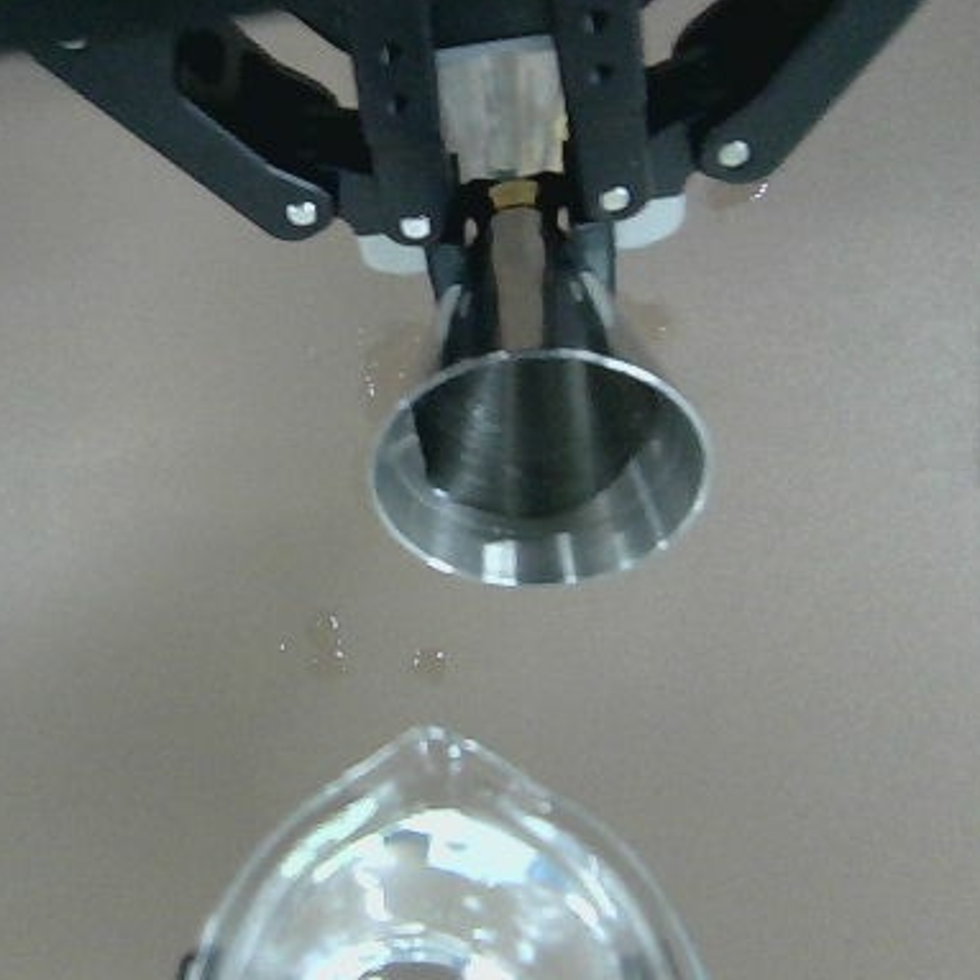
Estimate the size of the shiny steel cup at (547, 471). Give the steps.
Physical span ≈ 4.7 cm
Opposite edges: (439, 335), (626, 569)
Apparent span = sqrt((626 - 439)^2 + (569 - 335)^2) = 300 px
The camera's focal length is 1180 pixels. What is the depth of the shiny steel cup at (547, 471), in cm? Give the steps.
Depth = focal length * physical span / apparent span = 1180 * 4.7 / 300 = 18.5 cm
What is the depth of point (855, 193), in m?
0.37
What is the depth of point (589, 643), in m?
0.41
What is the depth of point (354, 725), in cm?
42.4
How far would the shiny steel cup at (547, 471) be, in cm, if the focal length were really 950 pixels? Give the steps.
Depth = focal length * physical span / apparent span = 950 * 4.7 / 300 = 14.9 cm
